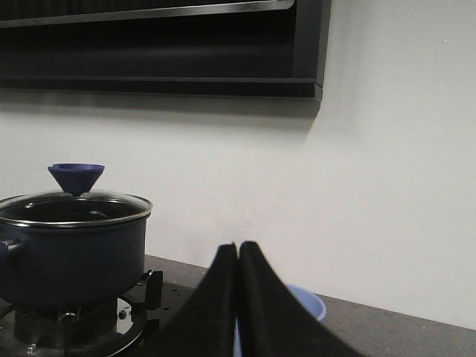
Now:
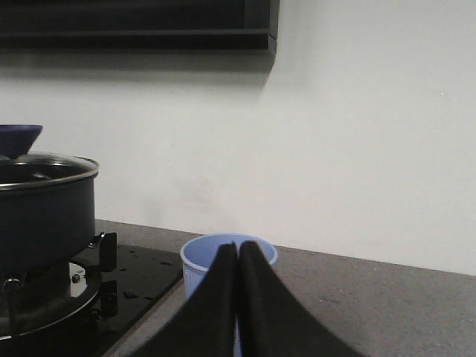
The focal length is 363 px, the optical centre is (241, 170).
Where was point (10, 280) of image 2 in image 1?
[67, 314]
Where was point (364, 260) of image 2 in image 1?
[413, 316]
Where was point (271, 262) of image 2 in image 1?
[319, 318]
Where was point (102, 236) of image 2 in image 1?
[149, 273]
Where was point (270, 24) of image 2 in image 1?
[317, 74]
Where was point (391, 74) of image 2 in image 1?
[442, 125]
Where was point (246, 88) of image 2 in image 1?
[292, 134]
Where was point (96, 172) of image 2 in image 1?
[149, 213]
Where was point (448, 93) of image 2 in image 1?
out of view
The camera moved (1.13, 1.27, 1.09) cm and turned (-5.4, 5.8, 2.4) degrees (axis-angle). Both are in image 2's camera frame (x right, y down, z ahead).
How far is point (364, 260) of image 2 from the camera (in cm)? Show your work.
In image 1: (413, 316)
Lens distortion: small
Without the rotation = (413, 316) rotated by (5.4, -5.8, -2.4) degrees = (370, 267)
Disparity in y = 267 - 260 = 7 px, too small to triangulate
Depth ≈ 56.1 cm
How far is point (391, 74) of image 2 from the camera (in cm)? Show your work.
In image 1: (442, 125)
Lens distortion: small
Without the rotation = (442, 125) rotated by (5.4, -5.8, -2.4) degrees = (397, 85)
Disparity in y = 85 - 74 = 11 px
Pixels from centre = 85 - 170 = -85 px
Depth = (focal length · move down - pixels from centre · move ahead) / disparity = (363 · 1.27 - (-85) · 1.09) / 11 = (461.01 - (-92.65)) / 11 = 553.66 / 11 = 50.3 cm
